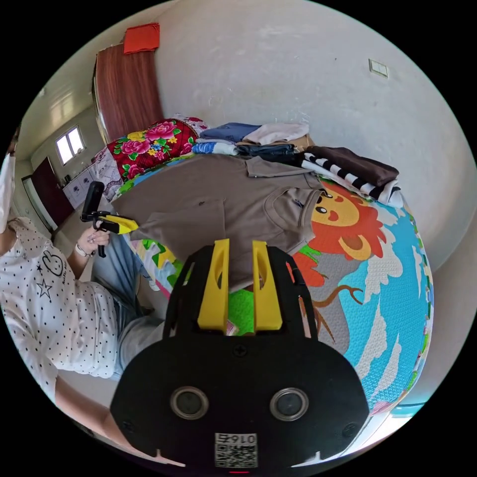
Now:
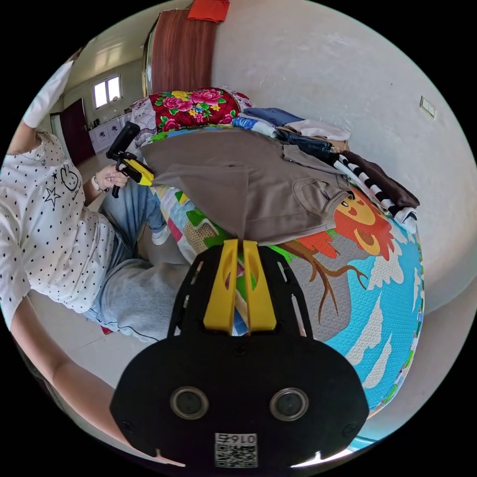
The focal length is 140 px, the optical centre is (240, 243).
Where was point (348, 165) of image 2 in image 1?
[316, 161]
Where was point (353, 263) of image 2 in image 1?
[343, 281]
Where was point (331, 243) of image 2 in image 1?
[316, 269]
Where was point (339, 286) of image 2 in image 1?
[332, 315]
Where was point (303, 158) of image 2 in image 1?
[268, 168]
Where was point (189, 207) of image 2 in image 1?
[169, 269]
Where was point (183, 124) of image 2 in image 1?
[146, 167]
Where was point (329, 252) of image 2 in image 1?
[316, 280]
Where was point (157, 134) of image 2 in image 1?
[124, 184]
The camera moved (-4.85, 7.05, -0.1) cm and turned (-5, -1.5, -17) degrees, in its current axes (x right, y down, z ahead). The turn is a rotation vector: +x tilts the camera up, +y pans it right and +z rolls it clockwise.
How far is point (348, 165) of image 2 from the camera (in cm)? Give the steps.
In image 1: (316, 161)
Lens distortion: too large to triangulate
Depth by eye ≈ 47.1 cm
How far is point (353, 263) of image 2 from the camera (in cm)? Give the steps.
In image 1: (343, 281)
Lens distortion: too large to triangulate
Depth by eye ≈ 22.9 cm
